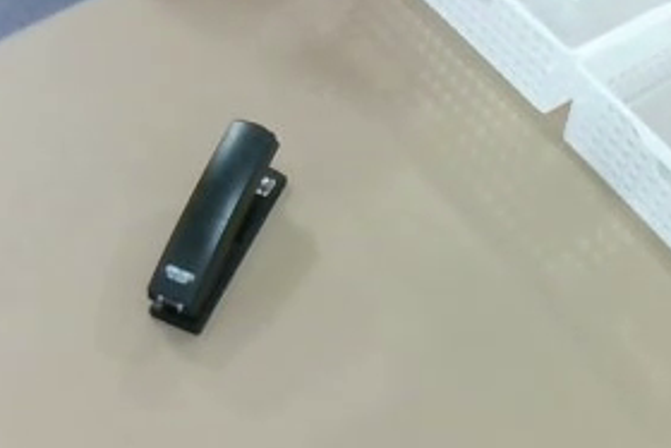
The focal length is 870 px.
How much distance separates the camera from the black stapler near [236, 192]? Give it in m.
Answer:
0.467 metres
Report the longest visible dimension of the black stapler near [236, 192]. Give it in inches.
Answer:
4.7 inches
